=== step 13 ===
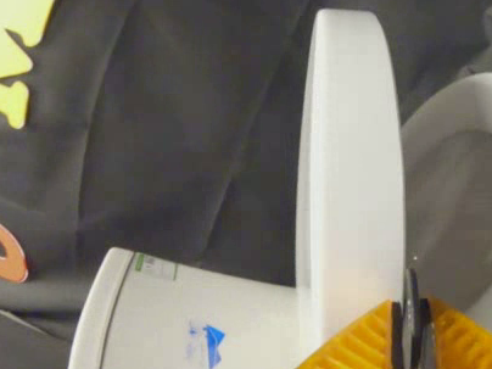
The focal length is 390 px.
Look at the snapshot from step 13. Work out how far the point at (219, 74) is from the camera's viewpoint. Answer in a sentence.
The range from the camera to the point at (219, 74) is 0.953 m.
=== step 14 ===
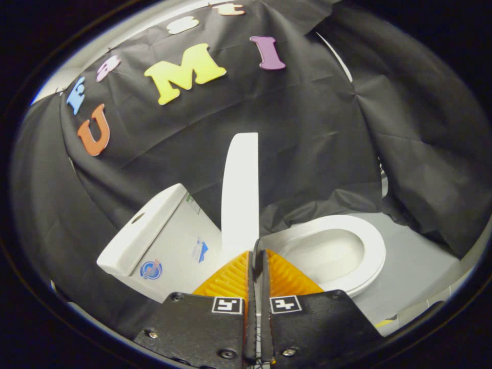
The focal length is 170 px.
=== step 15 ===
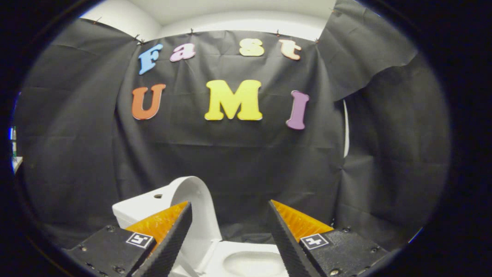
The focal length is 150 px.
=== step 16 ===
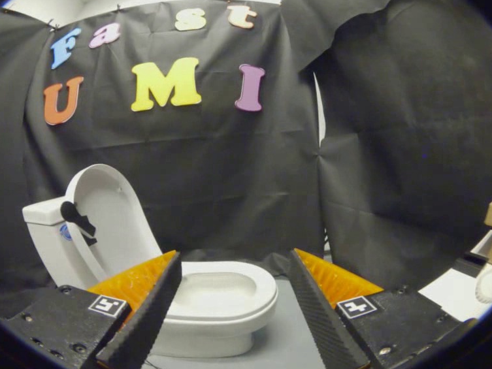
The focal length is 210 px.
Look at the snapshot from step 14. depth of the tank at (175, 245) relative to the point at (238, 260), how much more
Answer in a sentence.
Seen from the camera, the tank at (175, 245) lies further off than the point at (238, 260) by about 0.218 m.
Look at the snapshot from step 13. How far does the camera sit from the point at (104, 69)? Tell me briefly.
The depth of the point at (104, 69) is 0.916 m.
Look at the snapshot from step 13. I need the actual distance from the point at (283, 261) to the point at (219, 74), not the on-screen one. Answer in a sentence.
From the point at (283, 261) to the point at (219, 74) it is 0.698 m.
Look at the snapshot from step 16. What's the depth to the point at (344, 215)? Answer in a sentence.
The point at (344, 215) appears at a camera distance of 0.948 m.
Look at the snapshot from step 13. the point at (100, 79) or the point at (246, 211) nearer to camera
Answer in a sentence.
Looking at the point at (100, 79) and the point at (246, 211), the camera sits closer to the point at (100, 79).
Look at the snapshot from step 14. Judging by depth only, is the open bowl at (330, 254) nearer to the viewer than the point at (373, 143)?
yes
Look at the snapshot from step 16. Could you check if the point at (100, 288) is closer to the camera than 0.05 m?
no
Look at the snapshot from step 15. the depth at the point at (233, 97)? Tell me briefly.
The point at (233, 97) sits 1.023 m from the camera.
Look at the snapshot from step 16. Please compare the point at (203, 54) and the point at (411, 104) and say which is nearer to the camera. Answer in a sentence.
Between the point at (203, 54) and the point at (411, 104), the one that comes first in depth is the point at (411, 104).
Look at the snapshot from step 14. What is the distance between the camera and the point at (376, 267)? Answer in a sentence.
Relative to the camera, the point at (376, 267) sits at a depth of 0.252 m.
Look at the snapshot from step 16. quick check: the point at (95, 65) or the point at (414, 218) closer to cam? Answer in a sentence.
Looking at the point at (95, 65) and the point at (414, 218), what sits nearer the lens is the point at (414, 218).
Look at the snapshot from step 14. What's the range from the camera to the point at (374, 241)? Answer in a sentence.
The z-distance from the camera to the point at (374, 241) is 0.327 m.
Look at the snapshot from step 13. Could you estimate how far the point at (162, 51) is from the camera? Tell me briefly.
The point at (162, 51) is at a depth of 0.911 m.
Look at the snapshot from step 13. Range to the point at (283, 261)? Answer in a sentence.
From the look of it, the point at (283, 261) is 1.275 m from the camera.
